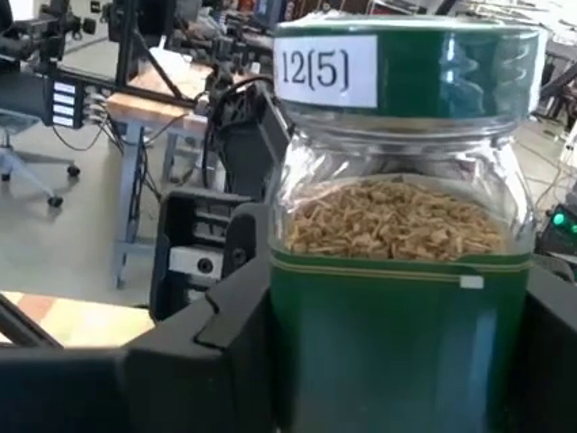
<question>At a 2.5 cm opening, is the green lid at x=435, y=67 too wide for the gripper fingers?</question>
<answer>no</answer>
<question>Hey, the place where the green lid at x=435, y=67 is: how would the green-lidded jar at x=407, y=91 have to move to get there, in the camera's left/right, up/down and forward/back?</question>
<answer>right: 0.3 cm, then up: 0.3 cm, then back: 0.1 cm</answer>
